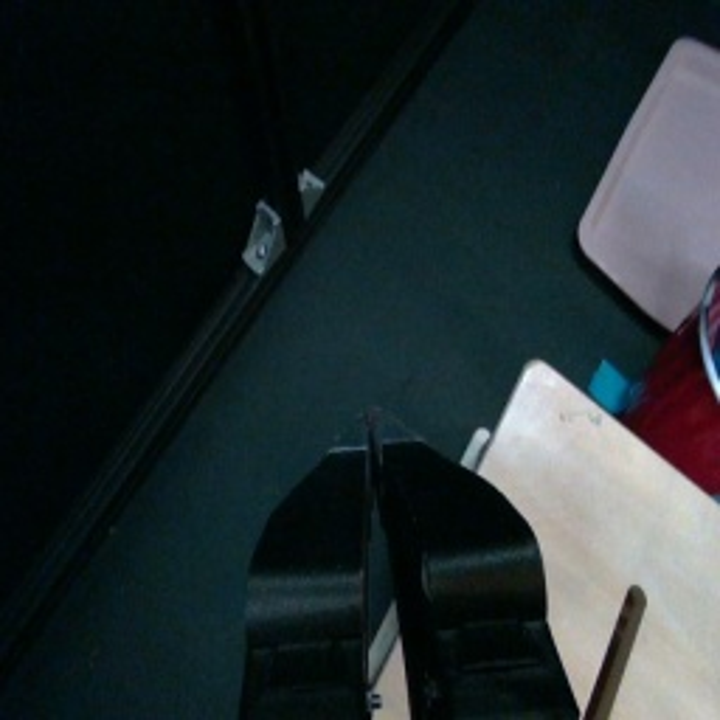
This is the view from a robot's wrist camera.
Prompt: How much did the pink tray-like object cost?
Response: I can't tell its price from the picture.

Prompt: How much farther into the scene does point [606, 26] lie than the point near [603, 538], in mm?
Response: 250

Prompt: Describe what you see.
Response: My black gripper is over a dark surface, with a light wooden board, a brown stick-like object, part of a red container and a pale pink tray-like object on the right, and a dark edge with two small metal brackets on the left.

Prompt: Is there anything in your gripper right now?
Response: No, my gripper doesn't appear to be holding anything.

